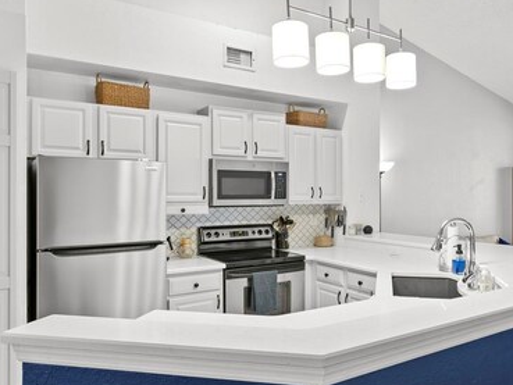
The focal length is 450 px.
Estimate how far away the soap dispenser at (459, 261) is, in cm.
247.9
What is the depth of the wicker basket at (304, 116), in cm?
428.5
